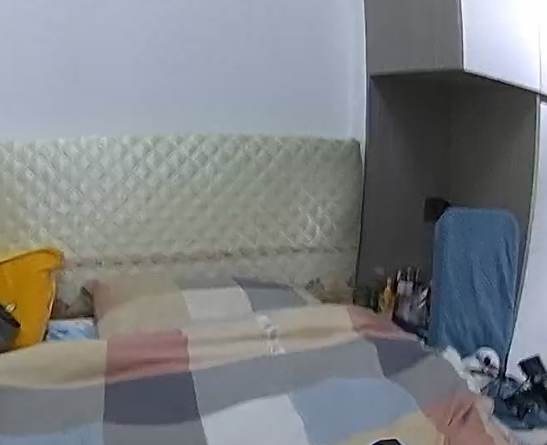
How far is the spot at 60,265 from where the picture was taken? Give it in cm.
130 cm
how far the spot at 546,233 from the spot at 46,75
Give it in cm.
163 cm
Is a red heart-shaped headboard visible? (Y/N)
N
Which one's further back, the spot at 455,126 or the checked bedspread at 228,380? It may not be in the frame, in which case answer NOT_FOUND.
The spot at 455,126
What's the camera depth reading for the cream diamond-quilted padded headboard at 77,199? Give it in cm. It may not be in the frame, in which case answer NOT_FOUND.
138 cm
